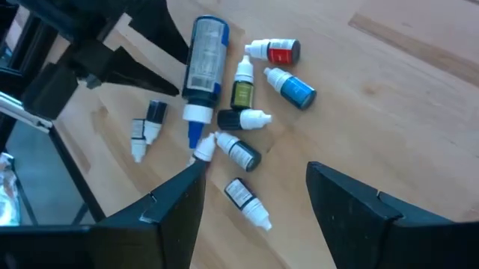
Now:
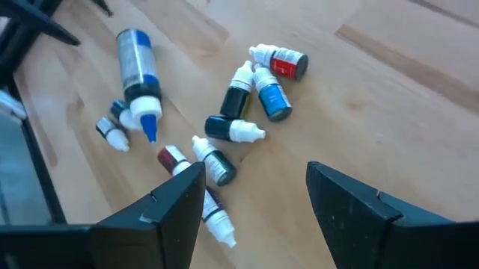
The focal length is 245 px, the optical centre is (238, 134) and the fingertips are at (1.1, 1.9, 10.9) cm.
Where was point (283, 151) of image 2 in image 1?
[305, 137]
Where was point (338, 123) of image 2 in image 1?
[356, 108]
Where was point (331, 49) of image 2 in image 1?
[345, 39]
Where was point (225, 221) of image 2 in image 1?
[260, 207]
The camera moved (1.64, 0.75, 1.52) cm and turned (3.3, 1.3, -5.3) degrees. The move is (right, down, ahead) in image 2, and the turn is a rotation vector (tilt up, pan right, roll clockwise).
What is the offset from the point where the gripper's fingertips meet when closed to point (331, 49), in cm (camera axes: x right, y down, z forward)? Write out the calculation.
Same point in image 1: (345, 39)
Lens distortion: small
Corrected for the turn = (345, 39) rotated by (-3.3, -1.3, 5.3) degrees = (344, 65)
Disparity in y = 65 − 49 = 16 px
Pixels from centre = 65 − 134 = -69 px
Depth = (focal length × move down − pixels from centre × move ahead) ÷ disparity = (245 × 0.75 − (-69) × 1.52) ÷ 16 = (183.75 − (-104.88)) ÷ 16 = 288.63 ÷ 16 = 18.0 cm
Right of the camera = (x − centre x) × depth ÷ focal length = (331 − 238) × 18.0 ÷ 245 = 6.8 cm
Down from the camera = (y − centre y) × depth ÷ focal length = (49 − 134) × 18.0 ÷ 245 = -6.2 cm
From the fingertips = (right, down, depth) − fingertips = (6.8, -6.2, 18.0) − (1.1, 1.9, 10.9) = (5.7, -8.1, 7.1) cm
Between the fingers? no
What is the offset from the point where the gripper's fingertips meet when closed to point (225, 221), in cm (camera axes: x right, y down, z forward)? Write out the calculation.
Same point in image 1: (260, 207)
Lens distortion: small
Corrected for the turn = (260, 207) rotated by (-3.3, -1.3, 5.3) degrees = (247, 224)
Disparity in x = 247 − 225 = 22 px
Pixels from centre = 247 − 238 = 9 px
Depth = (focal length × move right − pixels from centre × move ahead) ÷ disparity = (245 × 1.64 − 9 × 1.52) ÷ 22 = (401.8 − 13.68) ÷ 22 = 388.12 ÷ 22 = 17.6 cm
Right of the camera = (x − centre x) × depth ÷ focal length = (225 − 238) × 17.6 ÷ 245 = -0.9 cm
Down from the camera = (y − centre y) × depth ÷ focal length = (221 − 134) × 17.6 ÷ 245 = 6.2 cm
From the fingertips = (right, down, depth) − fingertips = (-0.9, 6.2, 17.6) − (1.1, 1.9, 10.9) = (-2.0, 4.3, 6.7) cm
Between the fingers? no
